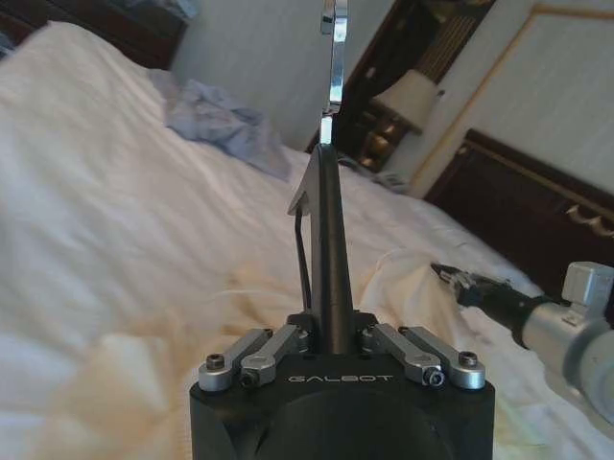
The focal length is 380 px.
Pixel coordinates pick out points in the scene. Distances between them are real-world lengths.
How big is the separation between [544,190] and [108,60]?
6.548ft

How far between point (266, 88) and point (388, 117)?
134.6 cm

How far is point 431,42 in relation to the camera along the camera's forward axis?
2.98m

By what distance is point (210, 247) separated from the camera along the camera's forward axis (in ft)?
1.79

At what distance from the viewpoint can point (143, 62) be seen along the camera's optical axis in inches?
103.29

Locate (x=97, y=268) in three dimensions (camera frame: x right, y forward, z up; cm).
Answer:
(-21.9, 38.6, -3.6)

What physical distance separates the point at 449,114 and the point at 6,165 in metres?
2.65

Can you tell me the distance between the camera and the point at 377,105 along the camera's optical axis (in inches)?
104.64

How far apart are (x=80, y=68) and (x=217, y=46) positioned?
8.365 ft

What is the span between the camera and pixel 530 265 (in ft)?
6.13

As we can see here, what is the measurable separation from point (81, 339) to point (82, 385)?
0.05 meters

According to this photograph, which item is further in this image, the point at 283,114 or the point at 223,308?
the point at 283,114

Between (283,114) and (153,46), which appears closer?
(153,46)

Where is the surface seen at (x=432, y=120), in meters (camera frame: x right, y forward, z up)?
(0.882, 2.720, 0.823)

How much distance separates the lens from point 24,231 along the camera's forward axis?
1.234 ft

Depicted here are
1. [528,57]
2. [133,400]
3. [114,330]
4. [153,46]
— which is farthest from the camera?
[153,46]

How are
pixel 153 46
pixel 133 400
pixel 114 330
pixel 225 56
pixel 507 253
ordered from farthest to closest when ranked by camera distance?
pixel 225 56 → pixel 153 46 → pixel 507 253 → pixel 114 330 → pixel 133 400

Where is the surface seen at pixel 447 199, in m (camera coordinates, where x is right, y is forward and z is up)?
(0.863, 2.368, 0.216)

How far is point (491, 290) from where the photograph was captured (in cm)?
50.4

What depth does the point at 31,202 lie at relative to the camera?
41.4 cm

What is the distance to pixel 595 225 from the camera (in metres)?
1.70

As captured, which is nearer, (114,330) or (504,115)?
(114,330)

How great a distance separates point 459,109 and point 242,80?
1.91m
